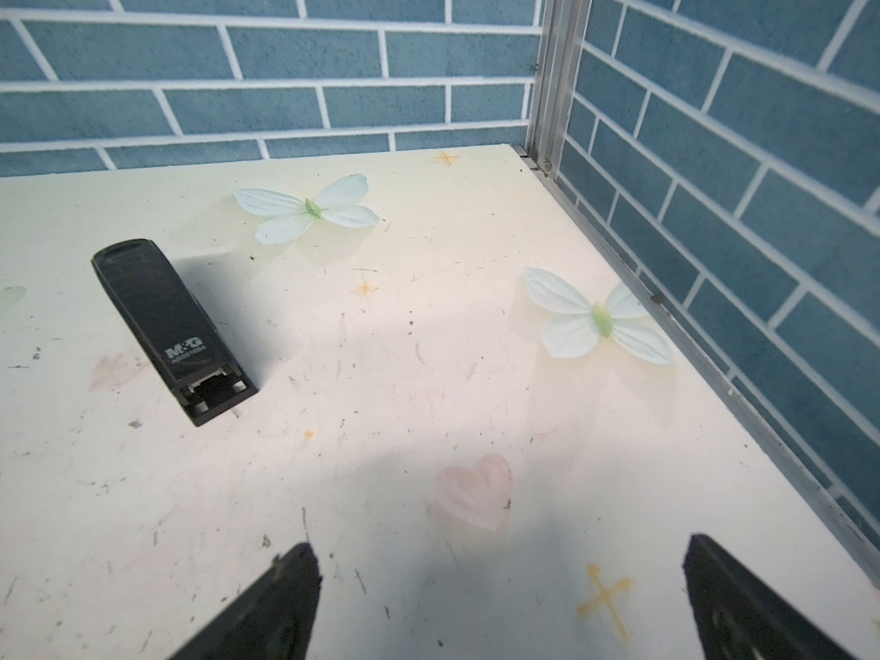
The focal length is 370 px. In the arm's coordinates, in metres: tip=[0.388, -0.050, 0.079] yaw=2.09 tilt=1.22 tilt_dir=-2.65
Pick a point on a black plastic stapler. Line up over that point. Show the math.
Black plastic stapler: pixel (169, 326)
Where the gripper would land: (479, 609)
Offset right in the picture ≈ -0.151 m
Offset up in the picture ≈ 0.096 m
Picture right, in the arm's axes = (cos(yaw), sin(yaw)) = (cos(2.09), sin(2.09)) = (-0.496, 0.868)
Picture up, in the arm's axes = (-sin(yaw), cos(yaw)) = (-0.868, -0.496)
Move = offset right × picture right + offset up × picture up = -0.151 × (-0.496, 0.868) + 0.096 × (-0.868, -0.496) = (-0.008, -0.179) m
Goal = tip + move = (0.388, -0.050) + (-0.008, -0.179) = (0.380, -0.229) m
Distance to move = √((-0.008)² + (-0.179)²) = 0.179 m
Already lined up (within 0.02 m)? 0.179 ≥ 0.02, so no
